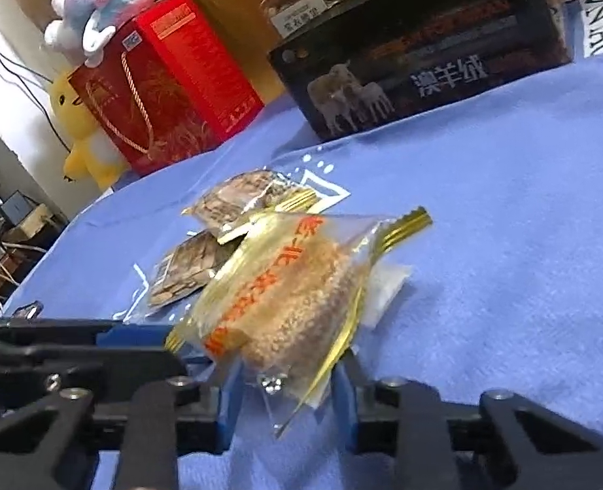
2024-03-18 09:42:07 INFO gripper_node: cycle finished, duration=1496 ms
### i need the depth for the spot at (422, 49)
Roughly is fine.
11 inches.

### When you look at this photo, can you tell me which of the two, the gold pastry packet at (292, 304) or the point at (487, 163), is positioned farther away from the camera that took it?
The point at (487, 163).

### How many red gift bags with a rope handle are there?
One

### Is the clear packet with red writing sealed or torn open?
Sealed

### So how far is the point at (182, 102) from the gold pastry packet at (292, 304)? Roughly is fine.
18 inches.

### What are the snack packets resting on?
A blue cloth

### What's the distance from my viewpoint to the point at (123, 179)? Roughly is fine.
28 inches.

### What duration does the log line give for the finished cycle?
The log line gives a duration of 1496 ms.

